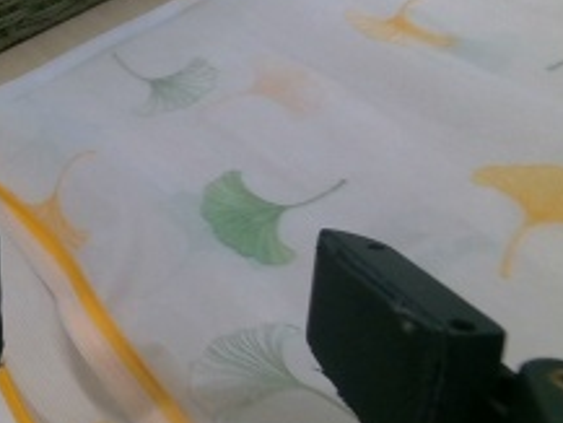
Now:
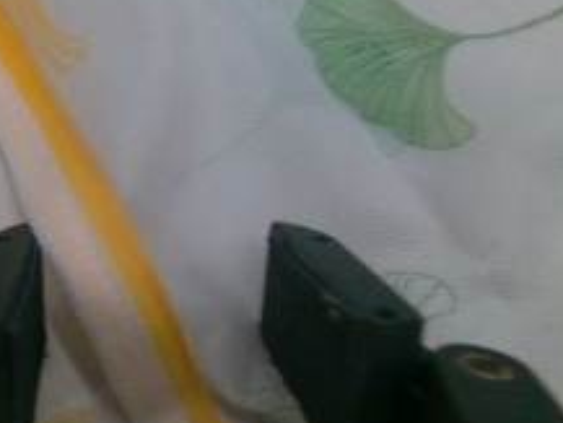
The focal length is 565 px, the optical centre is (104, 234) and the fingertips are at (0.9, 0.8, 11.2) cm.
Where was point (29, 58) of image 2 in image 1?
[59, 245]
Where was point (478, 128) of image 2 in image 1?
[296, 253]
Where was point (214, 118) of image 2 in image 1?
[158, 263]
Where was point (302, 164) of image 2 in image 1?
[208, 281]
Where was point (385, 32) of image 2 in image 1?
[246, 209]
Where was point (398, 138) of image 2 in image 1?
[257, 262]
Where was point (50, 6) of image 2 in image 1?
[68, 218]
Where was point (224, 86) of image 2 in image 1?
[163, 247]
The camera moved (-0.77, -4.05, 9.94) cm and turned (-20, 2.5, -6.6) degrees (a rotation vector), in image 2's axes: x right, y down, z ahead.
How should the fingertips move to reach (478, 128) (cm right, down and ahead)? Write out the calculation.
In image 1: (296, 253)
Lens distortion: small
Without the rotation = (296, 253) rotated by (20, -2.5, 6.6) degrees = (285, 73)
Shift in x = 285 - 478 = -193 px
Pixels from centre = 285 - 104 = 181 px
Depth = (focal length · move right - pixels from centre · move ahead) / shift = (565 · (-0.77) - 181 · 9.94) / (-193) = (-435.05 - 1799.14) / (-193) = -2234.19 / (-193) = 11.6 cm
Right of the camera = (x - centre x) · depth / focal length = (478 - 104) · 11.6 / 565 = 7.7 cm
Down from the camera = (y - centre y) · depth / focal length = (128 - 234) · 11.6 / 565 = -2.2 cm
From the fingertips = (right, down, depth) - fingertips = (7.7, -2.2, 11.6) - (0.9, 0.8, 11.2) = (6.8, -3.0, 0.4) cm
Between the fingers? no
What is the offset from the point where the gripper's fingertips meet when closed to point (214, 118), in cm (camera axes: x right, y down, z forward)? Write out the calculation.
In image 1: (158, 263)
Lens distortion: small
Without the rotation = (158, 263) rotated by (20, -2.5, 6.6) degrees = (143, 66)
Shift in x = 143 - 214 = -71 px
Pixels from centre = 143 - 104 = 39 px
Depth = (focal length · move right - pixels from centre · move ahead) / shift = (565 · (-0.77) - 39 · 9.94) / (-71) = (-435.05 - 387.66) / (-71) = -822.71 / (-71) = 11.6 cm
Right of the camera = (x - centre x) · depth / focal length = (214 - 104) · 11.6 / 565 = 2.3 cm
Down from the camera = (y - centre y) · depth / focal length = (118 - 234) · 11.6 / 565 = -2.4 cm
From the fingertips = (right, down, depth) - fingertips = (2.3, -2.4, 11.6) - (0.9, 0.8, 11.2) = (1.4, -3.2, 0.4) cm
Between the fingers? no
